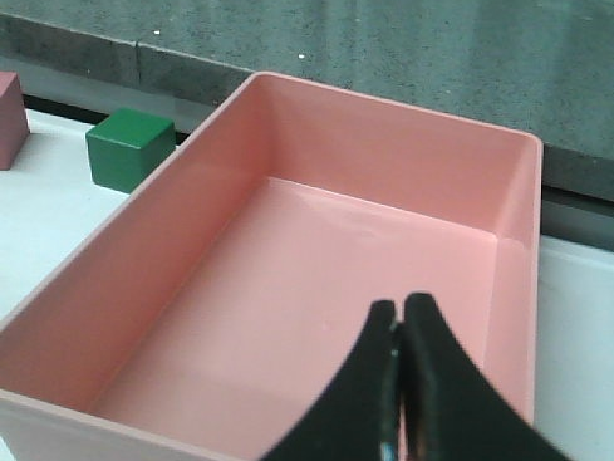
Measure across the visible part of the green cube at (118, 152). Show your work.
True size ≈ 7.2 cm
Endpoints: (92, 178), (156, 116)
Apparent size = √((156 − 92)² + (178 − 116)²) = 89 px
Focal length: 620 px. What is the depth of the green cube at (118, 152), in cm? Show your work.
Depth = focal length × true size ÷ apparent size = 620 × 7.2 ÷ 89 = 50.2 cm
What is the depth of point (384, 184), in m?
0.538
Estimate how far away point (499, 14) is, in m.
0.754
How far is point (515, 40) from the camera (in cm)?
69.1
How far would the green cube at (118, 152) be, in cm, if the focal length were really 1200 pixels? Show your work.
Depth = focal length × true size ÷ apparent size = 1200 × 7.2 ÷ 89 = 97.1 cm
